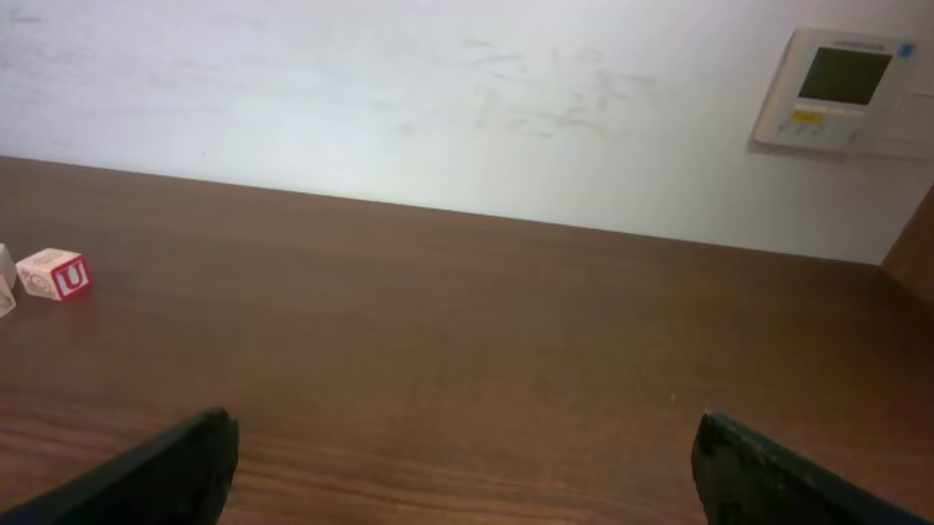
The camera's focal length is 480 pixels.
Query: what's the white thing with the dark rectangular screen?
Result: It's a wall-mounted control panel, likely a thermostat or similar controller.
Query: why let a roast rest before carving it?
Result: Resting lets the juices redistribute so less runs out when you cut it.
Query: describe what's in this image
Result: A mostly bare dark brown wooden surface with a few small lettered blocks at the left edge, a white wall with a control panel behind it, and two dark gripper fingers at the bottom corners.
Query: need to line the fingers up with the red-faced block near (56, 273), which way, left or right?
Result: left
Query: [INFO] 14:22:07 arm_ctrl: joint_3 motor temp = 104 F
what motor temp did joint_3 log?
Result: 104 F
